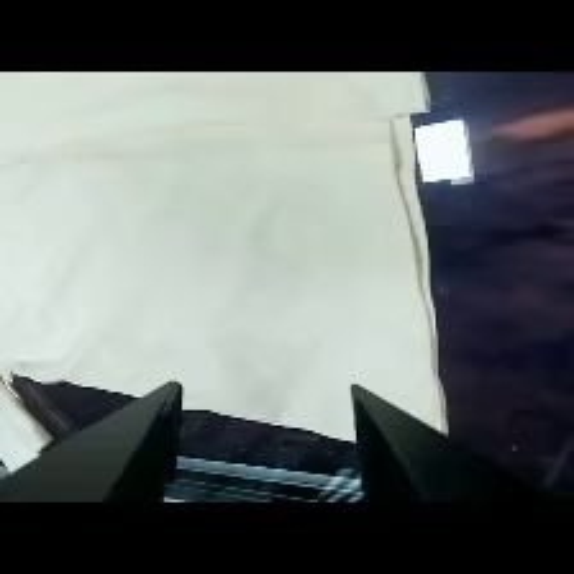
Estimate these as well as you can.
The camera sees point [190, 134] at a depth of 340 millimetres.
Along the camera's viewing axis, point [149, 357] is 447 millimetres out.
The distance between the lens and point [421, 201] is 292 millimetres.
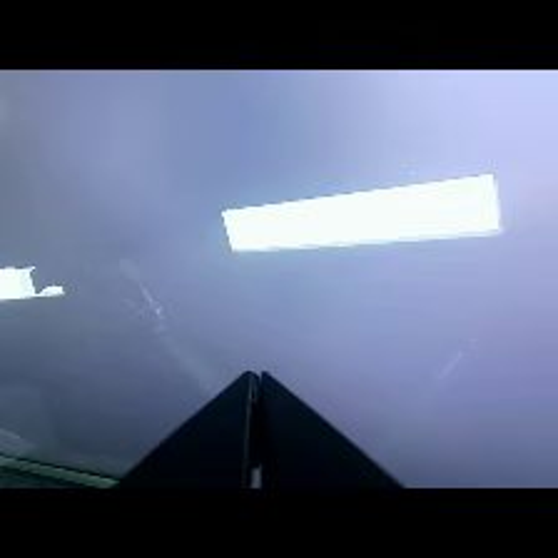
The camera sees point [352, 188] at a depth of 300 millimetres.
Along the camera's viewing axis, point [88, 180] is 408 millimetres out.
The distance between the lens and point [325, 160] is 303 millimetres.
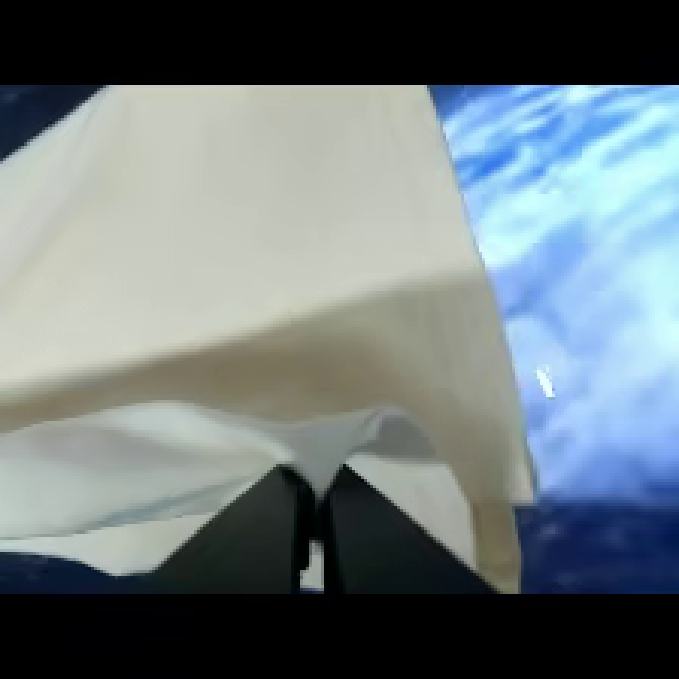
The camera sees point [477, 562] at a depth of 244 millimetres.
Along the camera's viewing axis, point [604, 274] is 206 millimetres out.
The distance between the lens and point [362, 501] is 133 millimetres.
